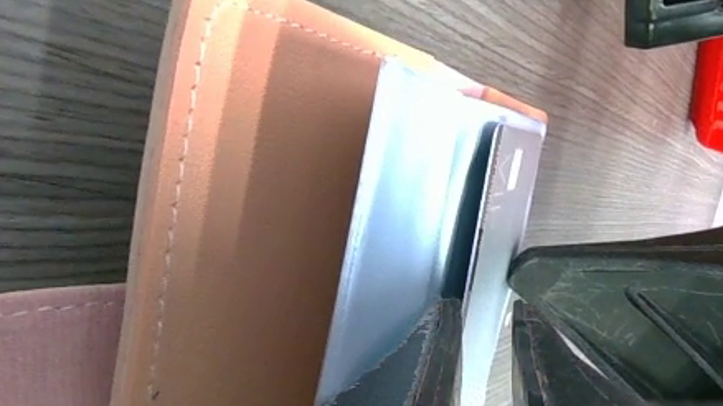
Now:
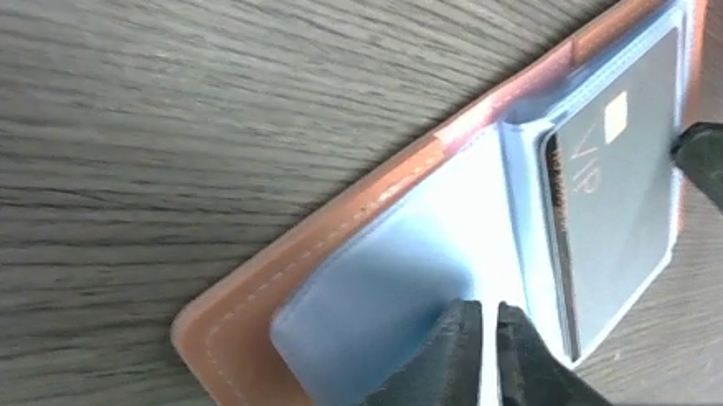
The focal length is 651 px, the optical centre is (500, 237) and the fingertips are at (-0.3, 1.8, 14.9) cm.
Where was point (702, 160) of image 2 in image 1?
[534, 285]
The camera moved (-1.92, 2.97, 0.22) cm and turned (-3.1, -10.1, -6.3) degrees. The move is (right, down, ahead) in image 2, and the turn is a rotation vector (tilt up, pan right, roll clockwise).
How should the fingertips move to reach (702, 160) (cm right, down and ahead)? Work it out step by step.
Match in image 1: (534, 285)
Lens distortion: small
Corrected for the turn = (534, 285) rotated by (3.1, 10.1, 6.3) degrees = (647, 260)
Disparity in y = 260 - 160 = 100 px
Pixels from centre = 260 - 237 = 23 px
Depth = (focal length * move down - pixels from centre * move ahead) / disparity = (651 * 2.97 - 23 * 0.22) / 100 = (1933.47 - 5.06) / 100 = 1928.41 / 100 = 19.3 cm
Right of the camera = (x - centre x) * depth / focal length = (702 - 500) * 19.3 / 651 = 6.0 cm
Down from the camera = (y - centre y) * depth / focal length = (160 - 237) * 19.3 / 651 = -2.3 cm
From the fingertips = (right, down, depth) - fingertips = (6.0, -2.3, 19.3) - (-0.3, 1.8, 14.9) = (6.3, -4.1, 4.4) cm
Would closing now pinch that exact spot? no
